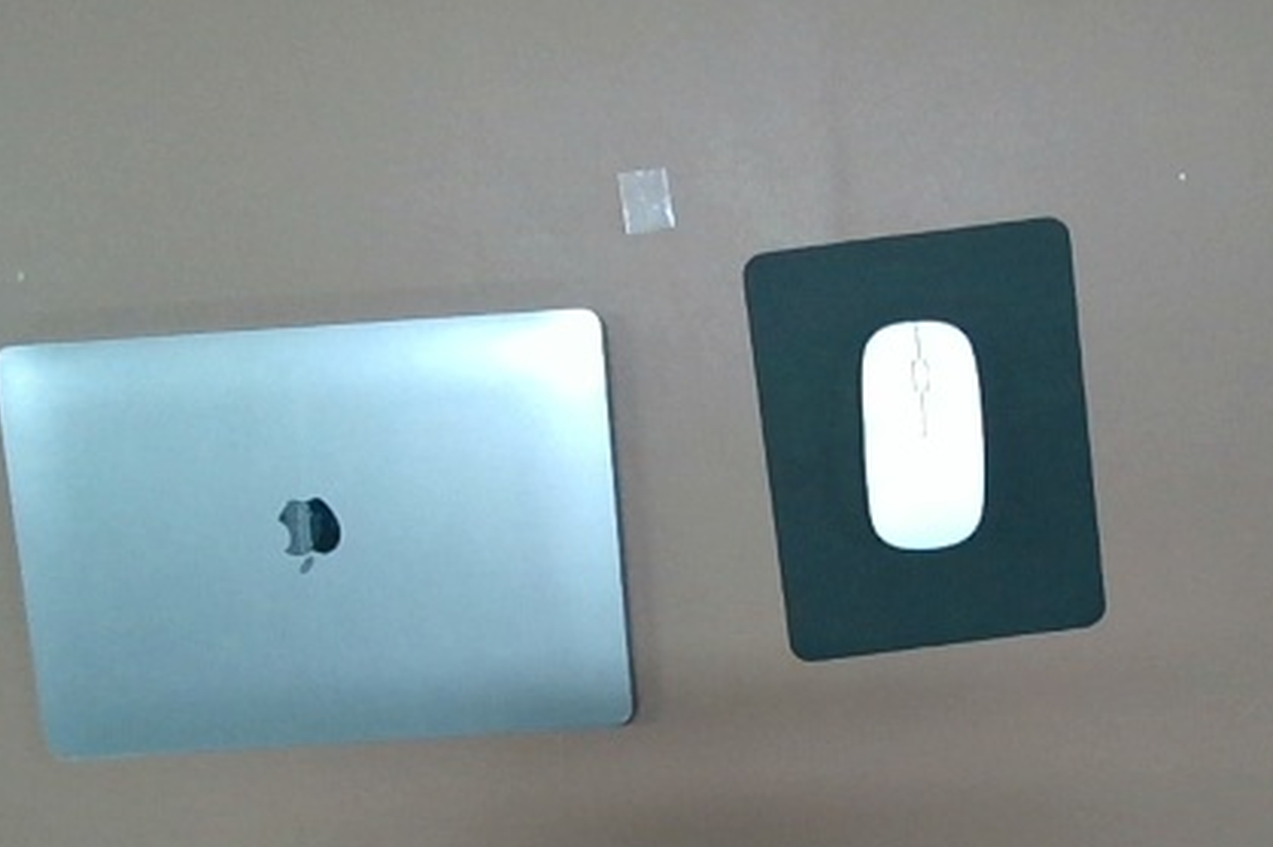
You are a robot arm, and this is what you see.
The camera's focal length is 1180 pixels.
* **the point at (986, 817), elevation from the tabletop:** 0.000 metres.
